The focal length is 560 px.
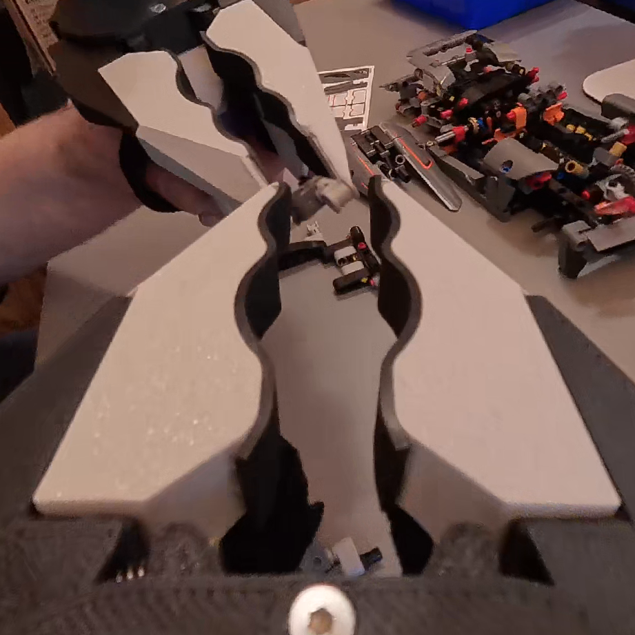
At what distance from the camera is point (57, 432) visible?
74mm

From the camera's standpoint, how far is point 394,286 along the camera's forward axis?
0.341ft

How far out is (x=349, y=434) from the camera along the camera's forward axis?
0.29 metres

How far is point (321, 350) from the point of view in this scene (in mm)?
326

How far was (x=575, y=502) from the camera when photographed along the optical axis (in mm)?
66

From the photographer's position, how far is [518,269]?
0.34m

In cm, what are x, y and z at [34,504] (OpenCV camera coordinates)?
(-3.2, 2.0, 6.7)

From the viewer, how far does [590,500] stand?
6.7cm

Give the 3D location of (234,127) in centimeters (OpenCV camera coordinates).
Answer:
(-3.6, -8.3, 23.4)

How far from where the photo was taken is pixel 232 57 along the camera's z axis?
7.66 inches

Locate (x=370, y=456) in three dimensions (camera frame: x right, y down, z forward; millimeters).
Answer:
(26, 65, 279)

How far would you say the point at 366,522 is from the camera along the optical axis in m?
0.26
